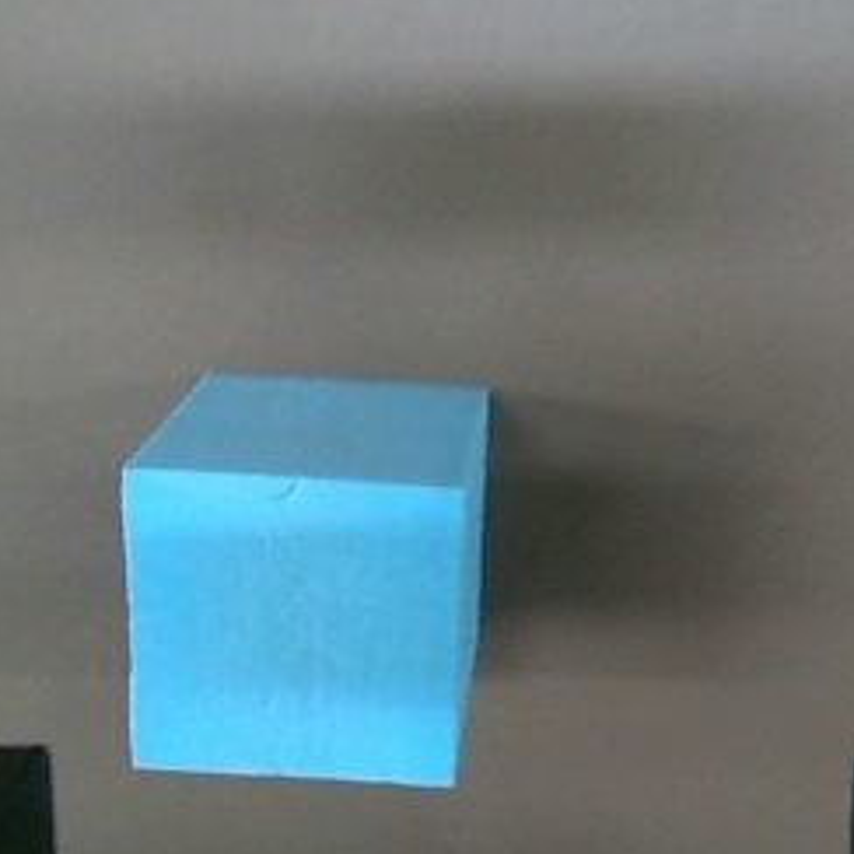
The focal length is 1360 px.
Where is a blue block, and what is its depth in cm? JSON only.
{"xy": [302, 516], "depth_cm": 24.9}
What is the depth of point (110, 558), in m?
0.314
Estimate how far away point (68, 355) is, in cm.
30.2
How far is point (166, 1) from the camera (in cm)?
28.3
